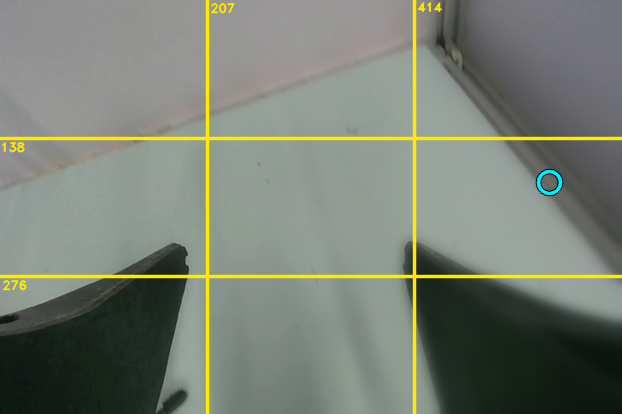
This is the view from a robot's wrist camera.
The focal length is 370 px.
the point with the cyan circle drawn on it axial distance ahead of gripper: 180 mm
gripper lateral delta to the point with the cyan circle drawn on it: 261 mm to the right
